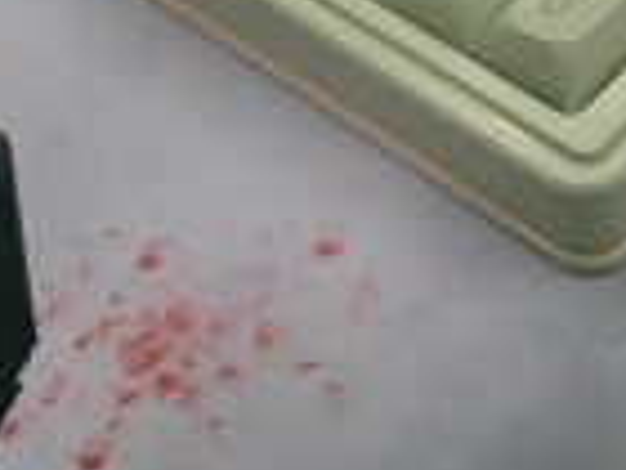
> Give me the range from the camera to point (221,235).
I'd say 168 mm.
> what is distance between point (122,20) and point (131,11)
Looks like 3 mm.
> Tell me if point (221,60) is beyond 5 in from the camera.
Yes
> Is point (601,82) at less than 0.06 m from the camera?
No
